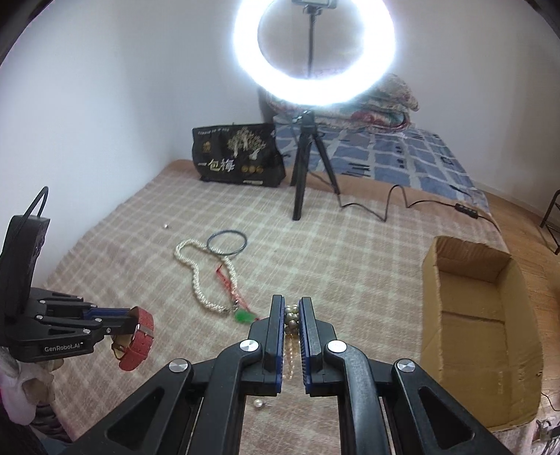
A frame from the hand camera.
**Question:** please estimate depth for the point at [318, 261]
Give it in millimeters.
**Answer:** Approximately 332 mm

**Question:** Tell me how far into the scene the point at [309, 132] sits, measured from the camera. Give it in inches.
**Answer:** Approximately 15.3 in

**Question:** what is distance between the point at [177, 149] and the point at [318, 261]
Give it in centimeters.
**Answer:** Approximately 63.5 cm

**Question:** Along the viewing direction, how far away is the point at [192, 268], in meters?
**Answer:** Approximately 0.336 m

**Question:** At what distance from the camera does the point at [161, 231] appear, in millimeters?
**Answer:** Approximately 415 mm

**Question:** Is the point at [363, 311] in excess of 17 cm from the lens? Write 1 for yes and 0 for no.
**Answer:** 1

